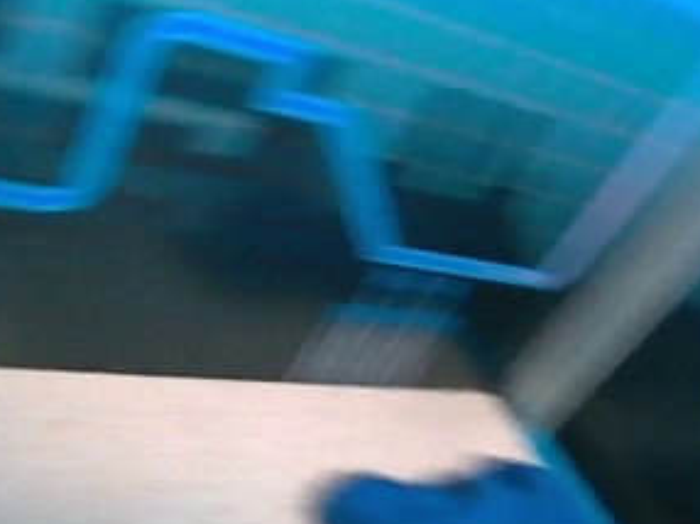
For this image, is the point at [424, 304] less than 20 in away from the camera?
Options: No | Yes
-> No
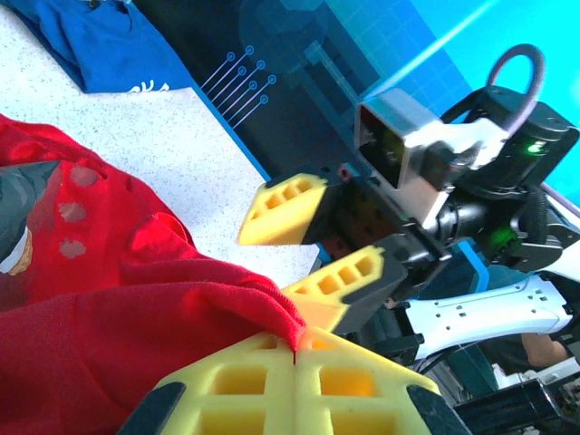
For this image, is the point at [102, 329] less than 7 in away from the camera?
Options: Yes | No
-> Yes
